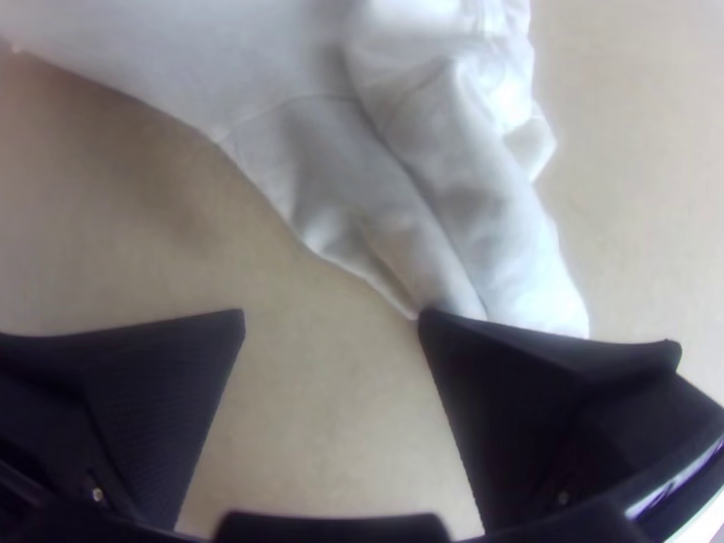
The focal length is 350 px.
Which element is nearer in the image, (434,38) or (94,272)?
(434,38)

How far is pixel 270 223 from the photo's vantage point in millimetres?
135

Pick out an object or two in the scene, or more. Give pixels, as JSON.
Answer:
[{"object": "t-shirt", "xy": [444, 202]}]

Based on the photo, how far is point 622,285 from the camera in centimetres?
12.4

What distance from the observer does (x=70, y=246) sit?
5.71 inches

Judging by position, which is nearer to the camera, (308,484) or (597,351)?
(597,351)

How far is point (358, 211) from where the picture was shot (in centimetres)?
11.6

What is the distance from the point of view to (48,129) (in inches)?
5.87

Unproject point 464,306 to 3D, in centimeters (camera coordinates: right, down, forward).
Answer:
(3.2, 1.1, 10.4)

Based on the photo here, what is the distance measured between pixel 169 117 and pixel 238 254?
0.270 feet

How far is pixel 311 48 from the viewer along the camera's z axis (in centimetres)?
12.1

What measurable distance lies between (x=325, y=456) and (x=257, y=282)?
0.08 metres

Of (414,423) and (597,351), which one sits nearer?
(597,351)

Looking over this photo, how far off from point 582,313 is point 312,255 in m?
0.11

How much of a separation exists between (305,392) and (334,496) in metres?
0.06

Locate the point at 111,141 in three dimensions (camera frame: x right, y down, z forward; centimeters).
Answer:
(-13.8, -6.8, 14.3)

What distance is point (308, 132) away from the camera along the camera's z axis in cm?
11.7

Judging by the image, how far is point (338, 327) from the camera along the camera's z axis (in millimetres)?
133
